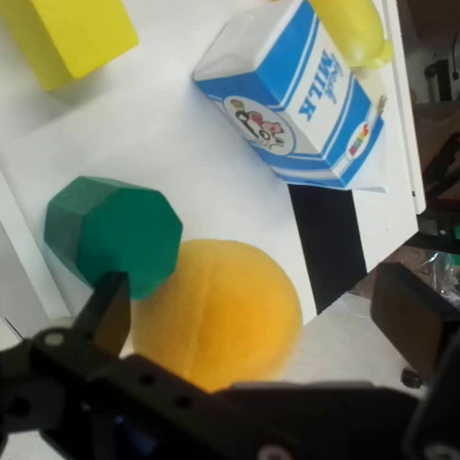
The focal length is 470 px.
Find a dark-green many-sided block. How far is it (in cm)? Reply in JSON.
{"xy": [112, 221], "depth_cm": 15.1}
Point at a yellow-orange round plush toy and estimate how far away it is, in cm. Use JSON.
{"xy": [217, 321], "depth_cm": 16.9}
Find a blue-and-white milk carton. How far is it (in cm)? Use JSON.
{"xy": [274, 75], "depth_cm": 17.8}
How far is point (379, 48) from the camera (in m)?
0.24
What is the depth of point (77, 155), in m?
0.18
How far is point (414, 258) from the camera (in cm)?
146.4
